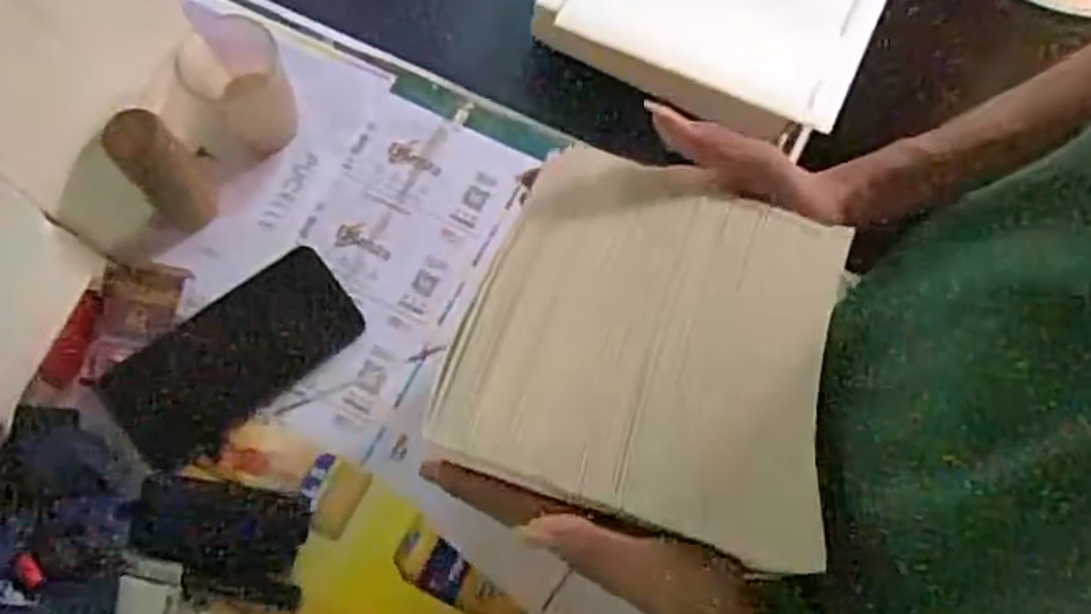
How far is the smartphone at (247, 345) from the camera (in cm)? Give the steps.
Opposite edges: (122, 431), (343, 287)
Actual span across the view ≈ 18.6 cm
Span in pixels = √((343 - 122)² + (431 - 287)²) = 264 px
Focal length ≈ 930 px
Distance = focal length · actual span / span in pixels = 930 · 18.6 / 264 = 65.5 cm
